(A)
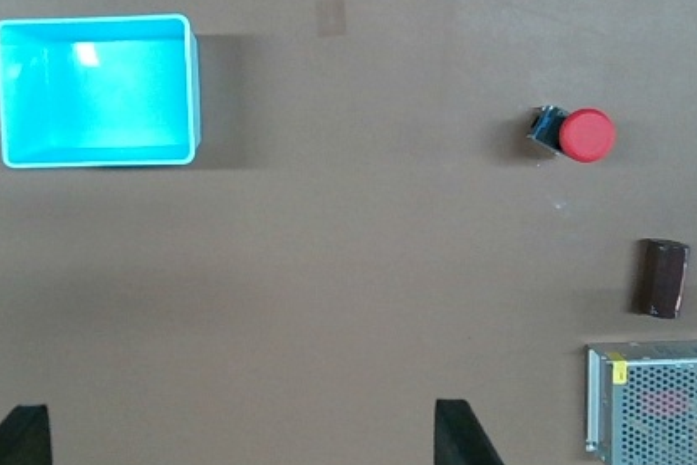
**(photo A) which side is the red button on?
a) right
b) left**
a

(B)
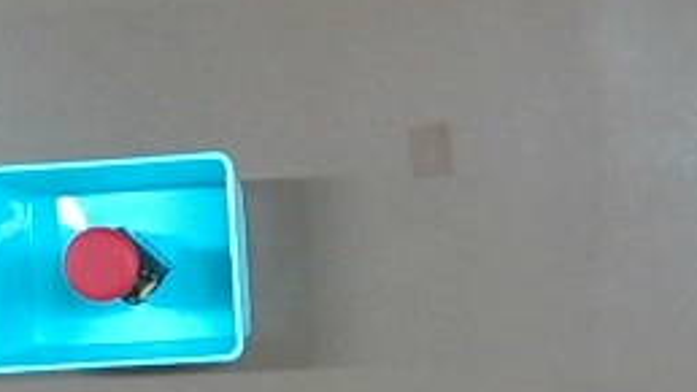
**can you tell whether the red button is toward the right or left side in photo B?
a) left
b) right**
a

